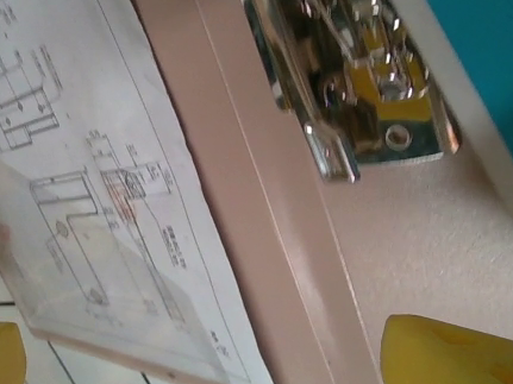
In 3D, how far are the fingertips from the clip @ (345, 60)?
[A] 27 millimeters
[B] 70 millimeters
[C] 114 millimeters
[D] 43 millimeters
Answer: B
